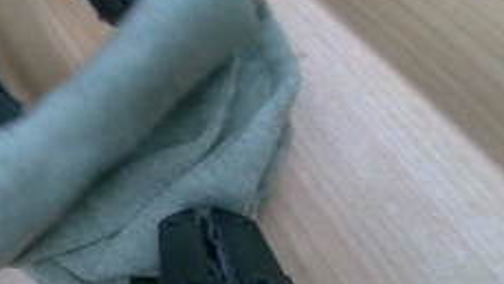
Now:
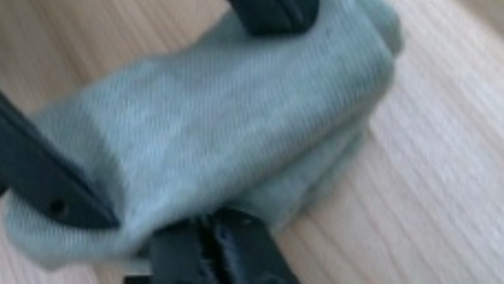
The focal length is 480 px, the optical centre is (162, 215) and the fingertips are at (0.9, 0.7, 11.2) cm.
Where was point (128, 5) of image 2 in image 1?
[59, 33]
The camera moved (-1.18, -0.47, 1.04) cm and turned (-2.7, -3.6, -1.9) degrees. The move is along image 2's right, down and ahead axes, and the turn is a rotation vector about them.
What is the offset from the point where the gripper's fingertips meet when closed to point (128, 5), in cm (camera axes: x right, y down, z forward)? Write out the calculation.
Same point in image 1: (59, 33)
Lens distortion: small
With the camera's turn undone = (59, 33) rotated by (2.7, 3.6, 1.9) degrees = (95, 6)
Shift in x = 95 - 128 = -33 px
Pixels from centre = 95 - 162 = -67 px
Depth = (focal length · move right - pixels from centre · move ahead) / shift = (480 · (-1.18) - (-67) · 1.04) / (-33) = (-566.4 - (-69.68)) / (-33) = -496.72 / (-33) = 15.1 cm
Right of the camera = (x - centre x) · depth / focal length = (128 - 162) · 15.1 / 480 = -1.1 cm
Down from the camera = (y - centre y) · depth / focal length = (5 - 215) · 15.1 / 480 = -6.6 cm
Offset = (right, down, depth) - fingertips = (-1.1, -6.6, 15.1) - (0.9, 0.7, 11.2) = (-2.0, -7.3, 3.9) cm
Between the fingers? no
